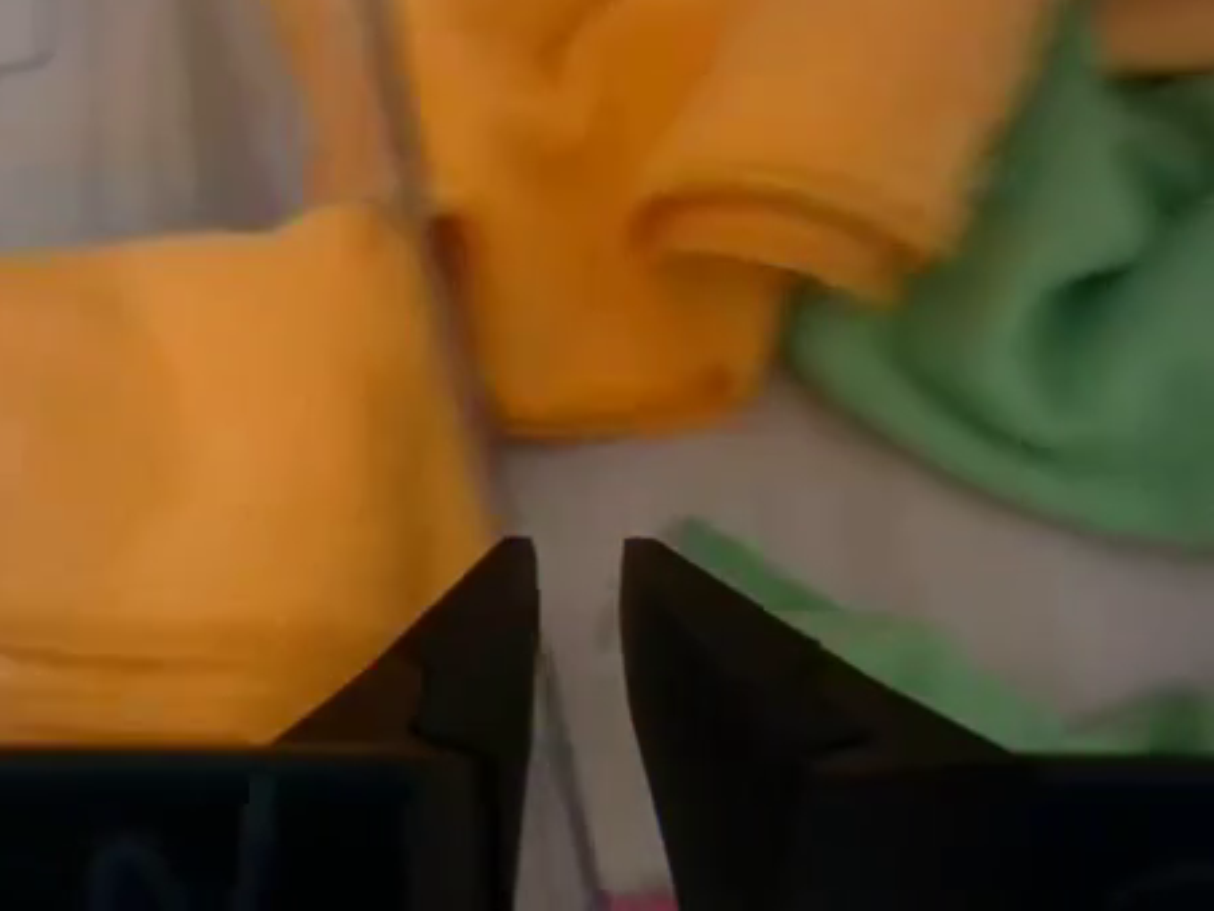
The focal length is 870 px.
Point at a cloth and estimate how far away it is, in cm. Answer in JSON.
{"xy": [1105, 365], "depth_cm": 17.7}
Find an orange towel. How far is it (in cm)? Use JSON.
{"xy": [716, 111], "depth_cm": 14.5}
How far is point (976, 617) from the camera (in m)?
0.189
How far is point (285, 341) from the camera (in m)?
0.140
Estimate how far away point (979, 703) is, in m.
0.161
